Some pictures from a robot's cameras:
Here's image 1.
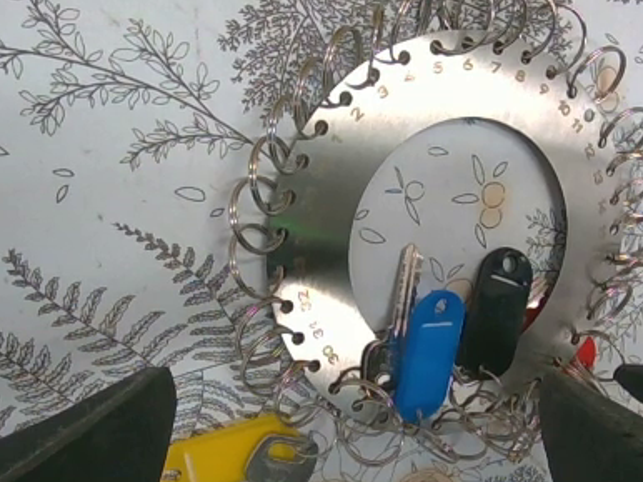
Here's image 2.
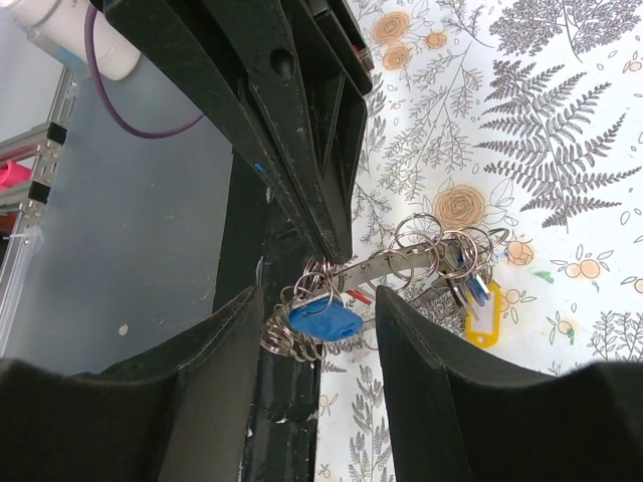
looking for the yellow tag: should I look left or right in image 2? right
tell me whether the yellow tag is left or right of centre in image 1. left
